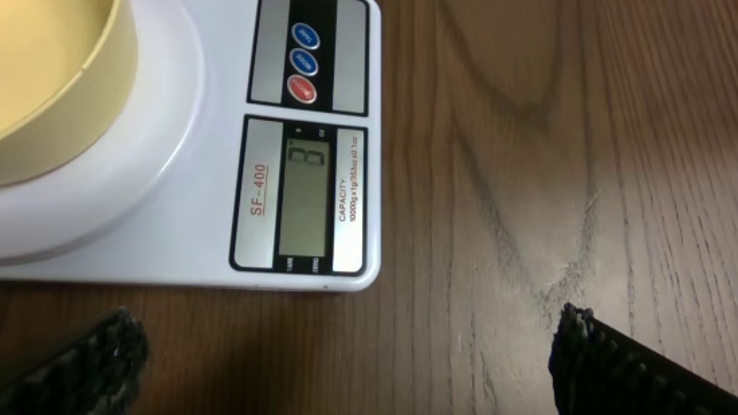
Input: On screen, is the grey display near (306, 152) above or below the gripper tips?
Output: above
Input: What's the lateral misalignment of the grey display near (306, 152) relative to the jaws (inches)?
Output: left 0.8 in
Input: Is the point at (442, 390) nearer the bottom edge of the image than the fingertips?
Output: yes
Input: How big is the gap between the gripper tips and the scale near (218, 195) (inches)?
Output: 4.1 in
